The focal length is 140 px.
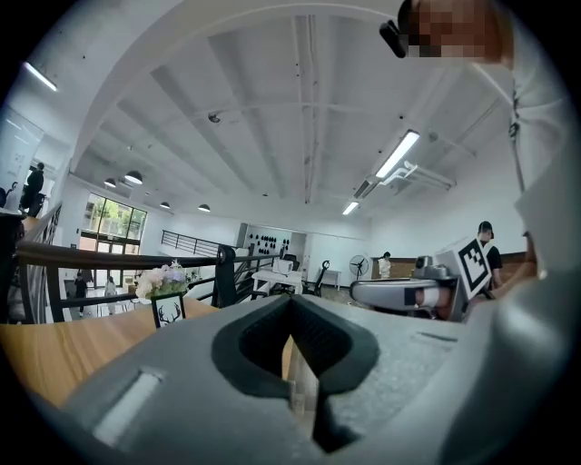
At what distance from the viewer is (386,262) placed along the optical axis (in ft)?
10.589

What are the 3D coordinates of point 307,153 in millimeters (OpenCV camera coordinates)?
(408, -1765, 2926)

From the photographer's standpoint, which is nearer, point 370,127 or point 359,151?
point 370,127

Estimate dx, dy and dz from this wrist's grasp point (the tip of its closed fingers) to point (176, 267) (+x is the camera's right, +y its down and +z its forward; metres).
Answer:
(-0.493, 0.108, 0.370)

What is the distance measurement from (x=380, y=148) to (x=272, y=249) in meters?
5.108

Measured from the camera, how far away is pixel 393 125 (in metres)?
1.656

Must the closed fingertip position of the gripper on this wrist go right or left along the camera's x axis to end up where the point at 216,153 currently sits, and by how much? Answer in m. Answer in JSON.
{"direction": "left", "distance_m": 2.152}

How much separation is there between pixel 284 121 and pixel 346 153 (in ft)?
4.936

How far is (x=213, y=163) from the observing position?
12.735ft

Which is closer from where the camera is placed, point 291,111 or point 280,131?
point 291,111

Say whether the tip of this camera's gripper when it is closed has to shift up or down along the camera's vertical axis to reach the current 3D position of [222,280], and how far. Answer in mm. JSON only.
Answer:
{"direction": "down", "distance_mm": 407}

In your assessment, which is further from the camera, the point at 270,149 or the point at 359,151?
the point at 270,149

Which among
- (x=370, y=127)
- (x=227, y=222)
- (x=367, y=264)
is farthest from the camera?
(x=227, y=222)

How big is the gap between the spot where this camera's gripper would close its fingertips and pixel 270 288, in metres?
3.874

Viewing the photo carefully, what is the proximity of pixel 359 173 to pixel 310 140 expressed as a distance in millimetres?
1689

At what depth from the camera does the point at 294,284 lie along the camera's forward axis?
221.8cm

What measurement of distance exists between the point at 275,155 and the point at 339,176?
6.200ft

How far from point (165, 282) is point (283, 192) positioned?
5.381 metres

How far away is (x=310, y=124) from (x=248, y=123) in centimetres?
125.9

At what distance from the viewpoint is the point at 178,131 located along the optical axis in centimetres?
244.6

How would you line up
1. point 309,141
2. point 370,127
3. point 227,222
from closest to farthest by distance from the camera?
point 370,127, point 309,141, point 227,222

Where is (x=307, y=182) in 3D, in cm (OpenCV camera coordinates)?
(55.7, -152.0, 418.6)

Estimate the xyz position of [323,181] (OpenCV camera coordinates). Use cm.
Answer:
(108.0, -155.6, 415.7)

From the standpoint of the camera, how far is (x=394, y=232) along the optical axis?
4177 mm

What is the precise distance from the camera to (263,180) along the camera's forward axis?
476.2cm

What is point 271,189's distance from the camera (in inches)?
212.74

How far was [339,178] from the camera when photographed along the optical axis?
380.9cm
